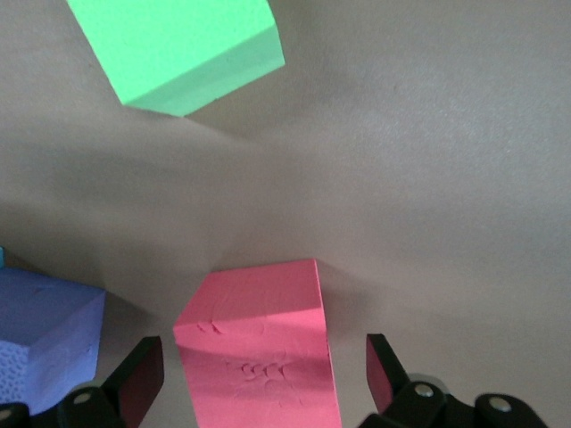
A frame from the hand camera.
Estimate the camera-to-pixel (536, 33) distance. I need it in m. 0.166
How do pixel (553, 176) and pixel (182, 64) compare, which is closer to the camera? pixel (182, 64)
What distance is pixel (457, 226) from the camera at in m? 0.186
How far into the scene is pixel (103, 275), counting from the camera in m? 0.199
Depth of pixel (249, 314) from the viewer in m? 0.140
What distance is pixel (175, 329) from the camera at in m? 0.139
